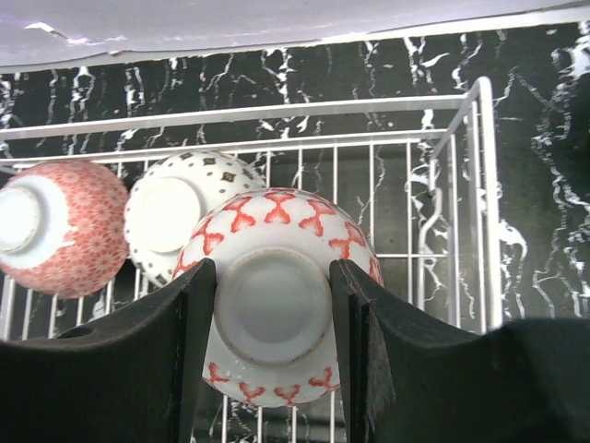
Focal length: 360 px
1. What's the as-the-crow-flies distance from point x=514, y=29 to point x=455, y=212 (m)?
approximately 0.186 meters
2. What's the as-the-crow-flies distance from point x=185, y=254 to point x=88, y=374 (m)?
approximately 0.121 meters
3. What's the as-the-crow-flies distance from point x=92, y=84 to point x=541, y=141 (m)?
approximately 0.428 meters
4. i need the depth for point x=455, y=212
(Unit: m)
approximately 0.240 meters
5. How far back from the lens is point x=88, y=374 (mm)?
approximately 47 millimeters
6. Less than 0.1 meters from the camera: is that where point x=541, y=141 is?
no
